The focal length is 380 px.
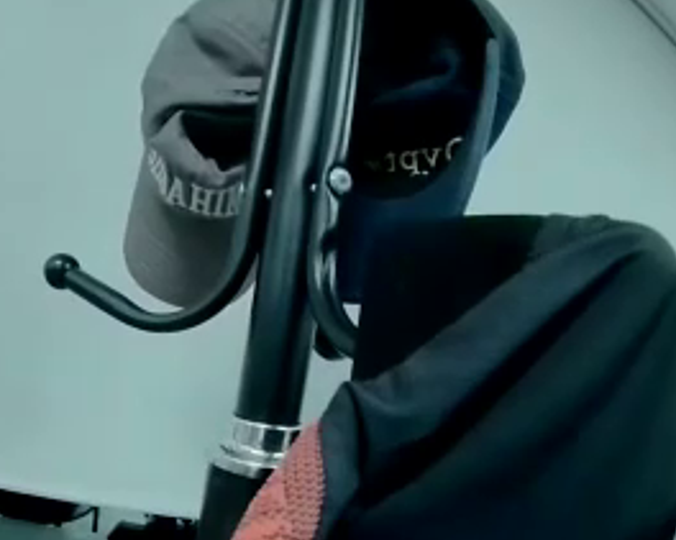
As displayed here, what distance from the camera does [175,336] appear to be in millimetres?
501

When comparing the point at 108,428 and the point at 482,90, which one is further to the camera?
the point at 108,428

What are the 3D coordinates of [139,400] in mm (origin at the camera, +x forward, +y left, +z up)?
(464, 273, -175)

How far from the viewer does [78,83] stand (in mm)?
510

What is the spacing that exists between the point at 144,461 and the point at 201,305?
0.419 meters

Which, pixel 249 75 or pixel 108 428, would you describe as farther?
pixel 108 428

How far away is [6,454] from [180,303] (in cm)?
41.5

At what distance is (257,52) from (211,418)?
18.05 inches

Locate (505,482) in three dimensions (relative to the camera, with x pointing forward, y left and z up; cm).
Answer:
(9.8, -5.0, -5.7)

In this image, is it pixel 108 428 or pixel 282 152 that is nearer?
pixel 282 152

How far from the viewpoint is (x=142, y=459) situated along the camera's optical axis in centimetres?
44.7

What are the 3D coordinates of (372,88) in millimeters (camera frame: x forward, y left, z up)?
(239, -23, 110)

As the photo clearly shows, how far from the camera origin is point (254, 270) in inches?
7.25

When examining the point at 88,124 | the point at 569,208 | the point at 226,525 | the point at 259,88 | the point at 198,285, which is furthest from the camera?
the point at 569,208

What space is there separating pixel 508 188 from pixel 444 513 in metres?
0.796

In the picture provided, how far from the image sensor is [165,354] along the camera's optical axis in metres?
0.490

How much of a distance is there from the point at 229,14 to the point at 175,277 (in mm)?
182

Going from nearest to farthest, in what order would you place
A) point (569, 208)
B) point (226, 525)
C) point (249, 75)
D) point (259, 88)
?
1. point (226, 525)
2. point (259, 88)
3. point (249, 75)
4. point (569, 208)

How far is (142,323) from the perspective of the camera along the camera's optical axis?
176 millimetres

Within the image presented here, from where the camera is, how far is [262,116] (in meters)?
0.198

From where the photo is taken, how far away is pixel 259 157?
0.630 ft

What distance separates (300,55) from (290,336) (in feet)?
0.472

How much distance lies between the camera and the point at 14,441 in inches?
14.91
